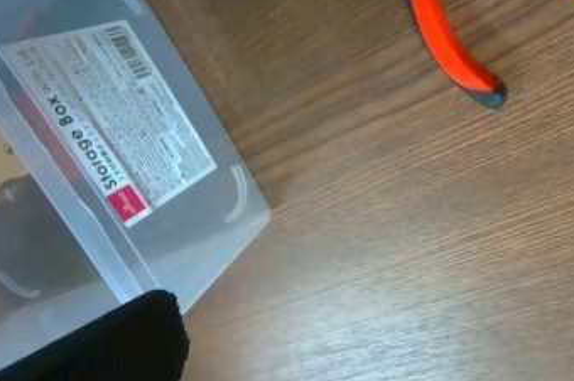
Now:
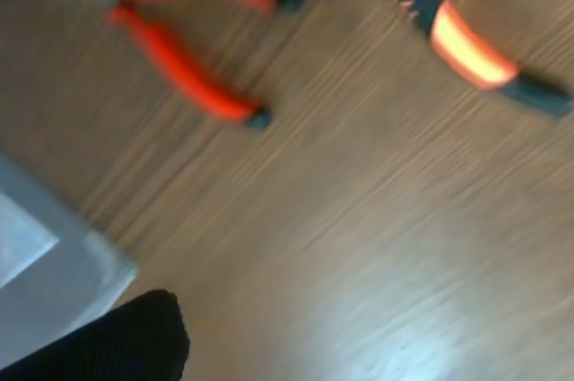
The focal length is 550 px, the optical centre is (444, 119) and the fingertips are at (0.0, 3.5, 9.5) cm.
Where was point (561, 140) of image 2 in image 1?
out of view
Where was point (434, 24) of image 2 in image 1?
out of view
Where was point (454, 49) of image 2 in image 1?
out of view
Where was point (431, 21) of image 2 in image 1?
out of view
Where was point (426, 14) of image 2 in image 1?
out of view
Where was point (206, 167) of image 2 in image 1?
[401, 127]
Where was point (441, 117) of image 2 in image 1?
out of view
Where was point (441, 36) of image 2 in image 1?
out of view
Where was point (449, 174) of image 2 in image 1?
out of view
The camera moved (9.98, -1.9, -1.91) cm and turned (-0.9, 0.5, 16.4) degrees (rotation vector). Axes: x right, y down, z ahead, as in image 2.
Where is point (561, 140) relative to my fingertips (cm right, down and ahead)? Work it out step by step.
In image 1: out of view, so can't triangulate
Estimated depth ≈ 23.6 cm
Right of the camera = (x - centre x) × depth / focal length = (561 - 444) × 23.6 / 550 = 5.0 cm
Down from the camera = (y - centre y) × depth / focal length = (140 - 119) × 23.6 / 550 = 0.9 cm
Offset = (right, down, depth) - fingertips = (5.0, 0.9, 23.6) - (0.0, 3.5, 9.5) = (5.0, -2.6, 14.1) cm
Between the fingers? no
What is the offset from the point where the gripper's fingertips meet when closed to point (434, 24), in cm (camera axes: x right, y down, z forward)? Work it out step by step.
In image 1: out of view, so can't triangulate
Estimated depth ≈ 20.5 cm
Right of the camera = (x - centre x) × depth / focal length = (434 - 444) × 20.5 / 550 = -0.4 cm
Down from the camera = (y - centre y) × depth / focal length = (24 - 119) × 20.5 / 550 = -3.5 cm
Offset = (right, down, depth) - fingertips = (-0.4, -3.5, 20.5) - (0.0, 3.5, 9.5) = (-0.4, -7.0, 11.0) cm
Between the fingers? no
